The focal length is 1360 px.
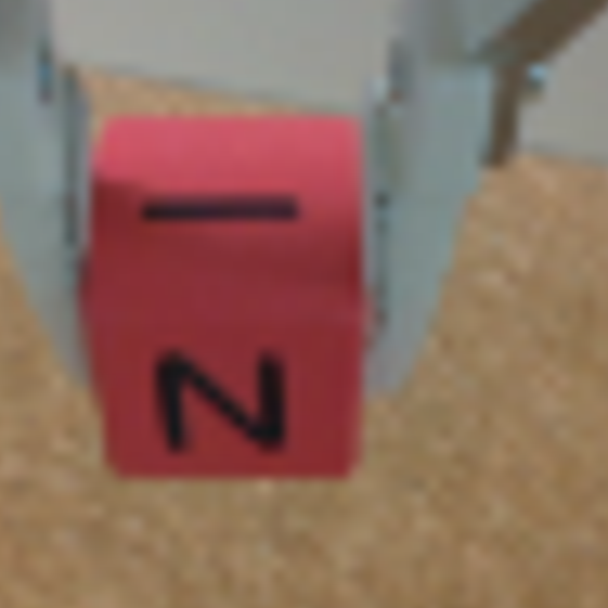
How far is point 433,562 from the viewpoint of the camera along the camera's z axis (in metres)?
0.285

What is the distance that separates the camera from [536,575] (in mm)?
284

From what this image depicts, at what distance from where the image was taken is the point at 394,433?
30.7 cm

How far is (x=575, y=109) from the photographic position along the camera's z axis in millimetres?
362

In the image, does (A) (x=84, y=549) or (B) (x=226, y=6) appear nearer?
(A) (x=84, y=549)

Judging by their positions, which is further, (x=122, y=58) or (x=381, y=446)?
(x=122, y=58)

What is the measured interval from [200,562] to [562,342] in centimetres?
10.2

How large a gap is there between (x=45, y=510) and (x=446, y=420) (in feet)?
0.300

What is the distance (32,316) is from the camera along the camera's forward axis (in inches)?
13.00

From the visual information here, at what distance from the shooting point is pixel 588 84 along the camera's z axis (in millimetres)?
356

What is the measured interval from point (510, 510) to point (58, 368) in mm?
109

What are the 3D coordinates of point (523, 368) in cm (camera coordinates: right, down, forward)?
(5.1, 1.5, 31.9)

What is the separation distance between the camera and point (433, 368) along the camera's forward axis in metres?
0.319

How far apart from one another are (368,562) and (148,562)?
0.151 ft

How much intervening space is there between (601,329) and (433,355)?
0.041m

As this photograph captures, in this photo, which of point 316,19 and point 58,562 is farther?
point 316,19

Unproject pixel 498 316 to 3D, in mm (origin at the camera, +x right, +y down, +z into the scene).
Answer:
(47, 3, 329)

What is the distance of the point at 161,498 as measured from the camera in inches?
11.62

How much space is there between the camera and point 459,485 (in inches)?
11.73

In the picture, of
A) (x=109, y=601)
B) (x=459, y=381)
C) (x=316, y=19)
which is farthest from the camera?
(x=316, y=19)

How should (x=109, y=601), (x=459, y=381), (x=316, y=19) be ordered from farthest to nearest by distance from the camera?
(x=316, y=19), (x=459, y=381), (x=109, y=601)

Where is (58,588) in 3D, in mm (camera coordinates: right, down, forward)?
(-51, 59, 281)

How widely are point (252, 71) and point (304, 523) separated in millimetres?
148
